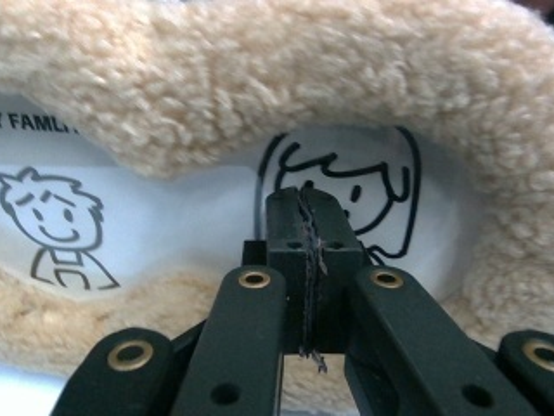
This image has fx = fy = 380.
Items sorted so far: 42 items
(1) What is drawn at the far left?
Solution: It is a cartoon boy with spiky hair.
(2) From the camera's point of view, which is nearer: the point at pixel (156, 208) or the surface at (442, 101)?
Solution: the surface at (442, 101)
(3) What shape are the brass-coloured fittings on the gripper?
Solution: Round rings
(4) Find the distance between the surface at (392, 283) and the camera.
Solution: about 0.077 meters
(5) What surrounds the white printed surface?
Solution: A fluffy beige fleece border surrounds the white printed surface.
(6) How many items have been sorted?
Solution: 42 items have been sorted so far.
